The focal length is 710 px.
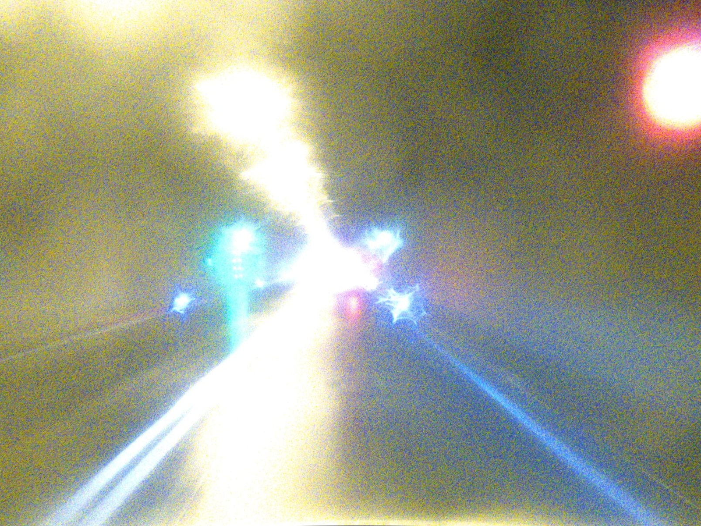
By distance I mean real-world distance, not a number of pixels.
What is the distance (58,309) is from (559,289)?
11.6 m

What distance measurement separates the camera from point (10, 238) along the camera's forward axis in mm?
14413

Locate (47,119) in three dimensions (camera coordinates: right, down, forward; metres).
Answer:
(-6.47, -2.91, 15.16)

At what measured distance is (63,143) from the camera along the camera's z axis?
1640 cm

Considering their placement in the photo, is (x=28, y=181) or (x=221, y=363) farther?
(x=28, y=181)

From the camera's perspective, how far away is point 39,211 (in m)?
15.9

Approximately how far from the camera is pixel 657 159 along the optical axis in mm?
8078

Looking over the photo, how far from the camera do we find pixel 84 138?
1751 cm

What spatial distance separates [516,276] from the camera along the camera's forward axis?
14.4 m

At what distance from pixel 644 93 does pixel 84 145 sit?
14527 millimetres

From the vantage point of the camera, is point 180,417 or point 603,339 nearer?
point 180,417

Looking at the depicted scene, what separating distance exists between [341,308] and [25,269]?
868 inches

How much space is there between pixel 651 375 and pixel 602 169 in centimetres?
303

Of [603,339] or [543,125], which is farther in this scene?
[543,125]

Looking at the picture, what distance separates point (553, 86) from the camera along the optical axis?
36.3 ft

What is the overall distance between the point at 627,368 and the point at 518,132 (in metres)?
5.13

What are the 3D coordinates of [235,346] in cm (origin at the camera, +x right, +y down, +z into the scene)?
(-177, 124, 1096)

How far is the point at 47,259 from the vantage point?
16667 mm

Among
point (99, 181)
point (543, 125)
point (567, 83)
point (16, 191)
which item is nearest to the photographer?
point (567, 83)

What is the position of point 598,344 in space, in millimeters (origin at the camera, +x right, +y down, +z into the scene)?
(3336, 1042, 9478)

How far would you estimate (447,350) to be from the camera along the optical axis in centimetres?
1250

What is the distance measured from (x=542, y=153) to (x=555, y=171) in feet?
2.32

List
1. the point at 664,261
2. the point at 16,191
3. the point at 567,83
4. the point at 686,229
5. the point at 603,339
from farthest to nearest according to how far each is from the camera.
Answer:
the point at 16,191 → the point at 567,83 → the point at 603,339 → the point at 664,261 → the point at 686,229
